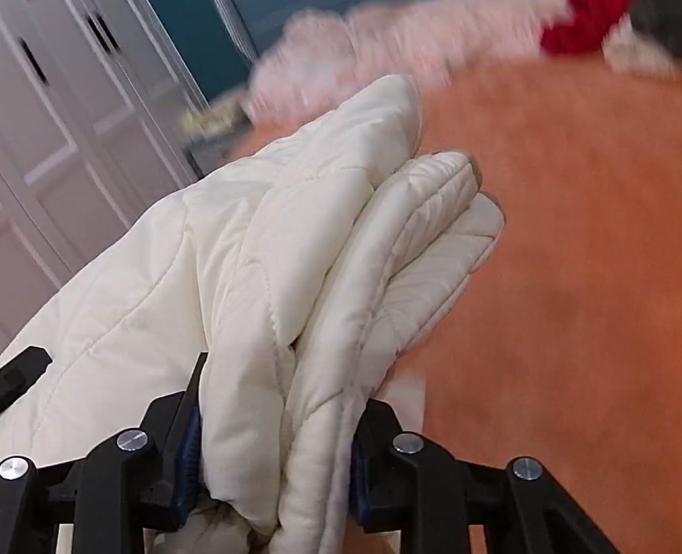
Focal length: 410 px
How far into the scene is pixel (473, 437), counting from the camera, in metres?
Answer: Pixel (473, 437) sits about 0.277 m away.
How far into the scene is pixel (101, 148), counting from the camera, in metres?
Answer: Pixel (101, 148) sits about 1.320 m away.
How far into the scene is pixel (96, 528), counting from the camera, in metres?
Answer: Pixel (96, 528) sits about 0.048 m away.
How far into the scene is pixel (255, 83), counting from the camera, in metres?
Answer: Pixel (255, 83) sits about 1.316 m away.
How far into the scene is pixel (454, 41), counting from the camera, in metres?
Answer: Pixel (454, 41) sits about 0.965 m away.
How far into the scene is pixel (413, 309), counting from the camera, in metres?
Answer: Pixel (413, 309) sits about 0.118 m away.
